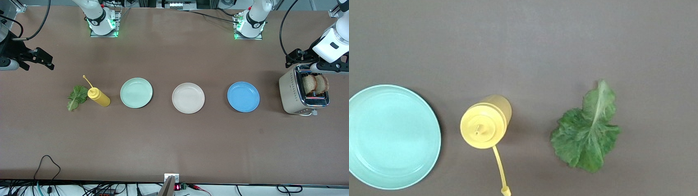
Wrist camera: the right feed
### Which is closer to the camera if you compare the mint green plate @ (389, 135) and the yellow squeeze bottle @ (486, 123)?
the yellow squeeze bottle

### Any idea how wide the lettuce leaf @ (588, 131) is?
roughly 14.0 centimetres

